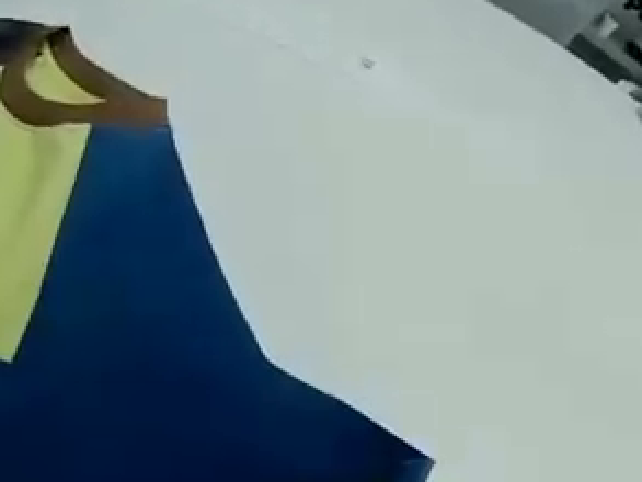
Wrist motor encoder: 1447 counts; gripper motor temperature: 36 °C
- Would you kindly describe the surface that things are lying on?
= They are lying on a plain, pale white surface with a curved edge.
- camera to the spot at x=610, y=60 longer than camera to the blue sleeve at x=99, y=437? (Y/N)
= Y
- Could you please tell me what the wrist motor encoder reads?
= 1447 counts
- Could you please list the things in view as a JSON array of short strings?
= ["dark blue panel with angled edges", "yellow-green panel", "curved brown band", "pale surface", "blurry dark and grey background items"]
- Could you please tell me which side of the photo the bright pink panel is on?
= It's yellow-green, not pink; on the left.
